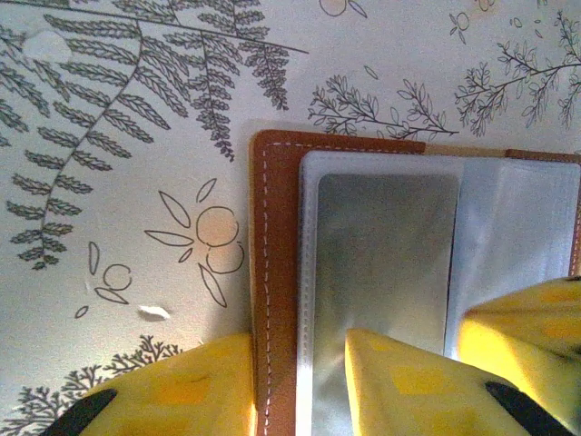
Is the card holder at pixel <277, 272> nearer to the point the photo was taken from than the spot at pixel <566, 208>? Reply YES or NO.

YES.

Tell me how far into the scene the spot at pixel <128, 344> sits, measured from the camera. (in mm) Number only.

80

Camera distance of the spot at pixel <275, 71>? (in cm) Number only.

8.8

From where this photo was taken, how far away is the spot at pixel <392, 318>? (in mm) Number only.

111

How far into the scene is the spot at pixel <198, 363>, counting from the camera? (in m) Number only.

0.074

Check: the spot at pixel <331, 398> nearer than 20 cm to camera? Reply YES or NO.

YES.

